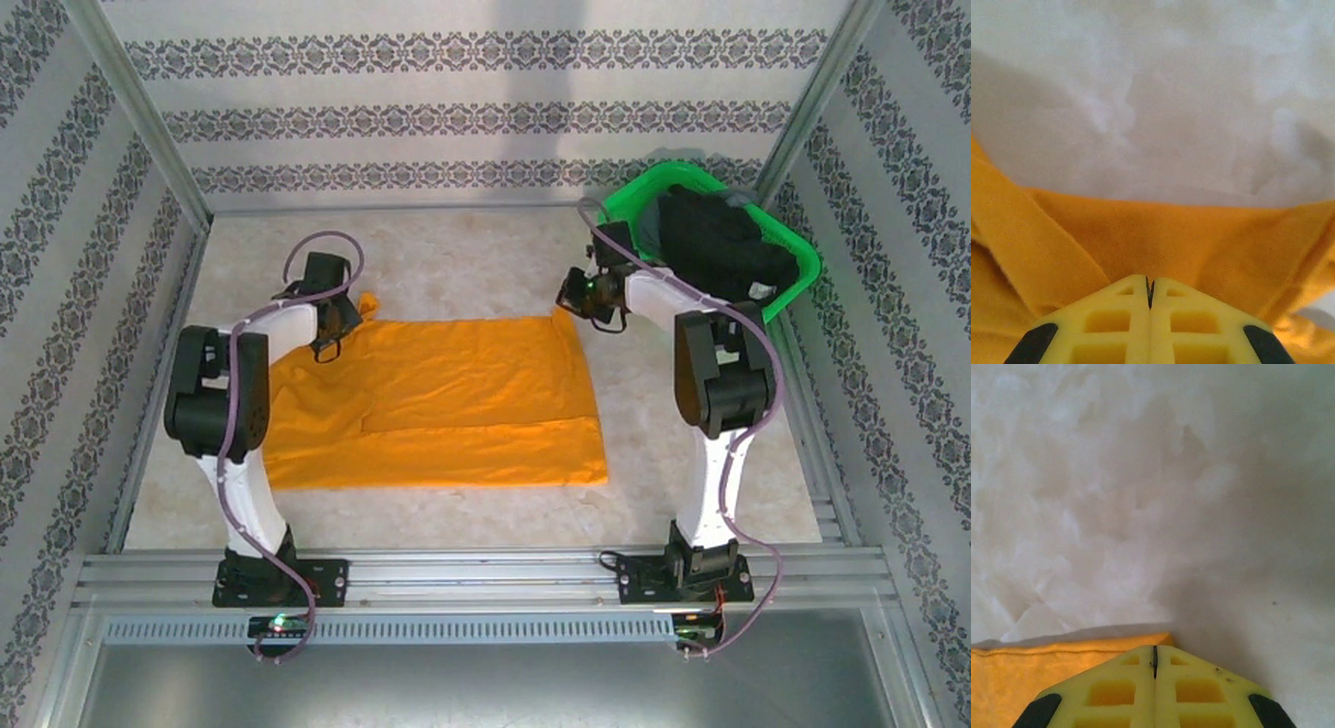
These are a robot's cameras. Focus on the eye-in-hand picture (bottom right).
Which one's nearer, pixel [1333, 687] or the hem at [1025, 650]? pixel [1333, 687]
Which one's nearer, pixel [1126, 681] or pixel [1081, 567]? pixel [1126, 681]
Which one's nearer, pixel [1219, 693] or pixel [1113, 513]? pixel [1219, 693]
